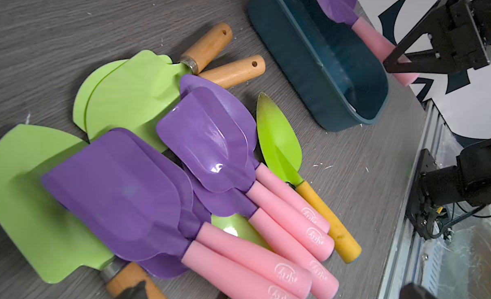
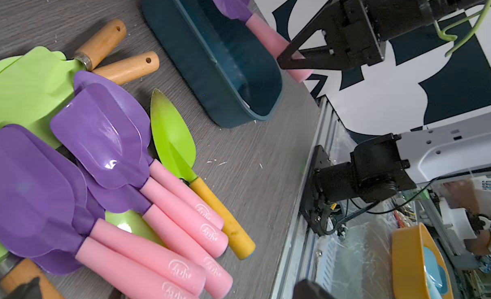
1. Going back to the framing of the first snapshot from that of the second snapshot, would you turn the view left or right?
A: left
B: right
A
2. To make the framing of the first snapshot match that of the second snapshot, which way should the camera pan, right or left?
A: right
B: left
A
